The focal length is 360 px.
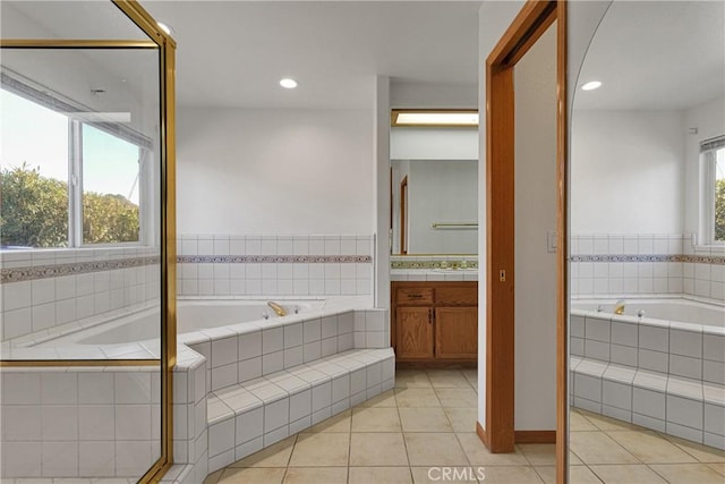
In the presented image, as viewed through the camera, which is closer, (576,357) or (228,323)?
(576,357)

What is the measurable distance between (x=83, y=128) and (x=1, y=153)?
49cm

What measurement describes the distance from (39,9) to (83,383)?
187 cm

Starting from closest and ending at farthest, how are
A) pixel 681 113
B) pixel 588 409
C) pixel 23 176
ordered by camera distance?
pixel 681 113 < pixel 588 409 < pixel 23 176

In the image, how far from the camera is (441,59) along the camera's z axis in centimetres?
265

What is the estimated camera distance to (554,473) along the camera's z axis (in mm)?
1726

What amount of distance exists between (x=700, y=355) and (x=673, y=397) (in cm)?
13

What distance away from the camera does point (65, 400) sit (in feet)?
4.91

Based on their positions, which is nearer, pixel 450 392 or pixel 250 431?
pixel 250 431

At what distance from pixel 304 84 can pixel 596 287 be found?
8.99 ft

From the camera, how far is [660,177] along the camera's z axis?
924 millimetres

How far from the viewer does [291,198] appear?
3697mm

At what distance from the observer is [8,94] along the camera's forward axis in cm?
154

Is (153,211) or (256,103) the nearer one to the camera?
(153,211)

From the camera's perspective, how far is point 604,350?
1.09m

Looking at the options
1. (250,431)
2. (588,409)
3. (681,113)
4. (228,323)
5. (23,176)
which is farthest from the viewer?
(228,323)

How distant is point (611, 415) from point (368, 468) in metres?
1.18

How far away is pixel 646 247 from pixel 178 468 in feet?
6.44

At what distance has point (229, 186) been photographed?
367cm

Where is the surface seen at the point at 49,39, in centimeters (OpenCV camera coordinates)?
(-161, -104, 184)

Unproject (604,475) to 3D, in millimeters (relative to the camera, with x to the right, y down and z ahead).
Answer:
(723, 697, 1069)

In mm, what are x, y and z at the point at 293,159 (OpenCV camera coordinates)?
(-706, -852, 3688)

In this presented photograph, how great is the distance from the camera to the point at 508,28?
1.71 meters
